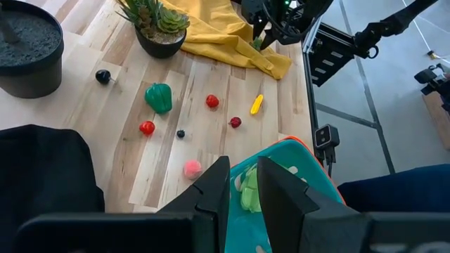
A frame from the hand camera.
Compared with 2 cm, is the green toy pepper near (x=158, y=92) wider? Return JSON.
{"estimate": true}
In the wrist camera's frame, what's the left/right, up/down and forward/back translation from the green toy pepper near (x=158, y=92) to the pink ball near (x=193, y=166)? Measure in cm. Count right and up and forward as positive. Return JSON.
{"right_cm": 6.4, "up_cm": -12.7, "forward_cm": -1.9}
